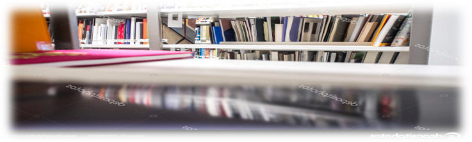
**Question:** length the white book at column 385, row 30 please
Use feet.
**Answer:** Approx. 0.8 ft

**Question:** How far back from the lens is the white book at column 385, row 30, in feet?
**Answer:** Approx. 7.4 ft

